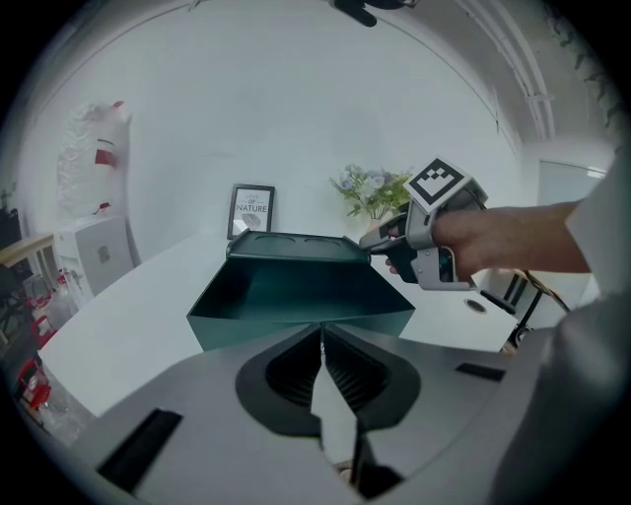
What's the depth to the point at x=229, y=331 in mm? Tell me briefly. The point at x=229, y=331 appears at a camera distance of 117 millimetres.
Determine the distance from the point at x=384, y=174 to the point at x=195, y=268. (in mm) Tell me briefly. The 3D distance between the point at x=384, y=174 and the point at x=195, y=268 comes to 572 millimetres.
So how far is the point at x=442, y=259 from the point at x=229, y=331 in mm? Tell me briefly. Measured in 3D, the distance from the point at x=442, y=259 to the point at x=229, y=331 is 233 millimetres.
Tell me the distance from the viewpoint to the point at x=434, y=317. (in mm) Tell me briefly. In camera coordinates, the point at x=434, y=317 has a depth of 385 millimetres.
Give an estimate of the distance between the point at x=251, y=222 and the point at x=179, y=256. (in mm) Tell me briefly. Going straight from the point at x=251, y=222 to the point at x=179, y=256 covers 258 millimetres.
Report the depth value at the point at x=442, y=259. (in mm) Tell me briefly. The depth of the point at x=442, y=259 is 139 millimetres.
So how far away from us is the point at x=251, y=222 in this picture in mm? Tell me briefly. The camera is separated from the point at x=251, y=222 by 497 millimetres.
